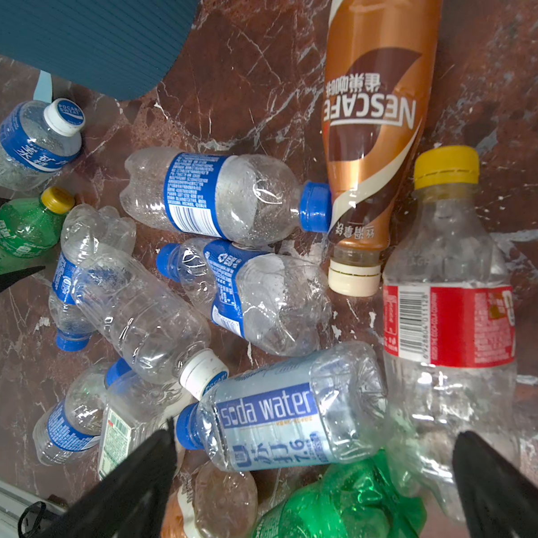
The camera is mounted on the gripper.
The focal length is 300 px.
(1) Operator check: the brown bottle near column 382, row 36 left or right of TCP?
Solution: Right
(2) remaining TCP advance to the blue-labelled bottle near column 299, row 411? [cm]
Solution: ~5.4 centimeters
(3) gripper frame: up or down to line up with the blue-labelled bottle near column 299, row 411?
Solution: Down
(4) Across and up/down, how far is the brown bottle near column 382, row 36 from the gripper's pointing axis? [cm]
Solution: 3.6 centimeters right / 11.6 centimeters up
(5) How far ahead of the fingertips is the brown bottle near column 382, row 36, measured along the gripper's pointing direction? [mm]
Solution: ~110 millimeters
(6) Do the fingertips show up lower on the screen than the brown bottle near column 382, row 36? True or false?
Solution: True
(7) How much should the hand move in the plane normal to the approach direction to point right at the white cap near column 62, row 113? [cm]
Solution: 25.7 centimeters left / 8.4 centimeters up
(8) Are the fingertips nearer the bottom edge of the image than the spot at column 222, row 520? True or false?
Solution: False
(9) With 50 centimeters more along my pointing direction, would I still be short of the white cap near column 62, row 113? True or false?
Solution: False
